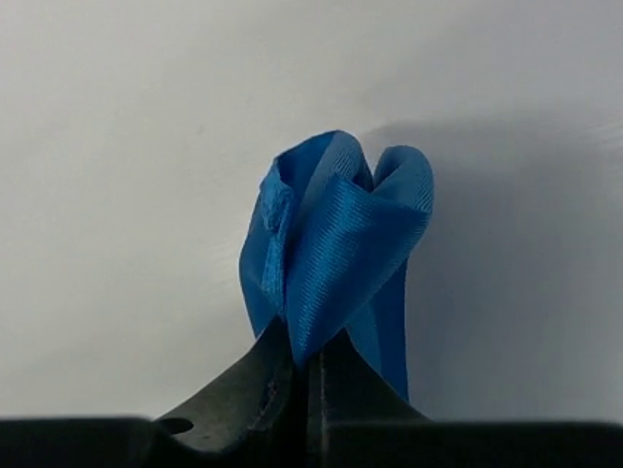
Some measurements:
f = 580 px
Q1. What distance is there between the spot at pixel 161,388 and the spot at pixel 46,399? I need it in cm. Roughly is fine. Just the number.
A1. 13

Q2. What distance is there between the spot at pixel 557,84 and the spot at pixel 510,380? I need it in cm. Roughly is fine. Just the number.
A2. 17

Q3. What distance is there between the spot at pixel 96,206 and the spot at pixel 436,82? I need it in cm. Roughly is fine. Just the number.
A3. 28

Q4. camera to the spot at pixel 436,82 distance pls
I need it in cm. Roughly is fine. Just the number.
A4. 34

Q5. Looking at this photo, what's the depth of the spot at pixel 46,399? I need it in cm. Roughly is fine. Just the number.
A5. 51

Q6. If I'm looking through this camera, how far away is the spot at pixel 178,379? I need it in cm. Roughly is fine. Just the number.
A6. 44

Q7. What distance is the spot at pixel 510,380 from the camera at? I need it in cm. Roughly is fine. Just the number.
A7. 33

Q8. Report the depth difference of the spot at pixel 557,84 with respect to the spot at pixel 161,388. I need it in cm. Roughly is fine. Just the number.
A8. -14

